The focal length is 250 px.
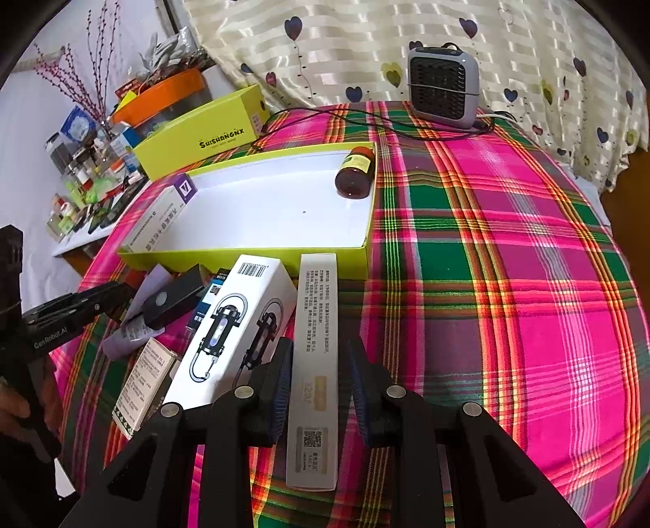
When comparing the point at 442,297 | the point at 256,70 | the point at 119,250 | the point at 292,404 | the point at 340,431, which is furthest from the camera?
the point at 256,70

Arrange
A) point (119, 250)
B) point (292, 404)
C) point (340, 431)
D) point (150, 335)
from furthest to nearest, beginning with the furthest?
point (119, 250) → point (150, 335) → point (340, 431) → point (292, 404)

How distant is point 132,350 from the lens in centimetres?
17.0

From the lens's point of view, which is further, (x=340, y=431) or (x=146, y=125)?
(x=146, y=125)

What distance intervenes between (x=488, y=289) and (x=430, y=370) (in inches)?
2.83

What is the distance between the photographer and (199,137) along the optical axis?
374 millimetres

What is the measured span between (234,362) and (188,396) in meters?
0.031

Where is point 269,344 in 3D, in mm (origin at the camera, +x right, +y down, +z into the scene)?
(-31, 38, 140)

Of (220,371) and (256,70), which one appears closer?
(220,371)

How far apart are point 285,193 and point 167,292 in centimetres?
15.2

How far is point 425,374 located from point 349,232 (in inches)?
4.84

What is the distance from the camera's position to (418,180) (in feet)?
0.749

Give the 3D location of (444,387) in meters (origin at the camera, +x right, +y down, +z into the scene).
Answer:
(0.067, 0.060, 0.119)

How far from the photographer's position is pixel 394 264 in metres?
0.175

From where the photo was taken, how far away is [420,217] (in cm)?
19.7

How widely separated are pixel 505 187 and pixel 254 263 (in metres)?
0.257

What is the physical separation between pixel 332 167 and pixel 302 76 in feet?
1.280

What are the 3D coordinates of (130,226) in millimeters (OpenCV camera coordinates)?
(-335, -91, 333)

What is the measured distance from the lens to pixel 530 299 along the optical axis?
0.131 m

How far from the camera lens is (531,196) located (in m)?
0.188

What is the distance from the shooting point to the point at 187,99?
0.508 meters

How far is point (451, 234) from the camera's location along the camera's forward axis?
179 mm

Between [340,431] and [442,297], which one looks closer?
[340,431]
